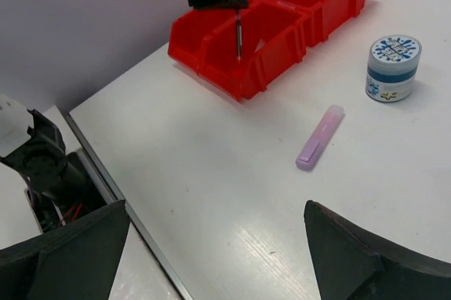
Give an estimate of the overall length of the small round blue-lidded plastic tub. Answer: 0.091 metres or so.
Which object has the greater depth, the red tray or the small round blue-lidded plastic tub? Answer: the red tray
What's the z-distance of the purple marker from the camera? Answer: That's 0.417 metres.
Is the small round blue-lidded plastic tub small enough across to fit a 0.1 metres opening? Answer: yep
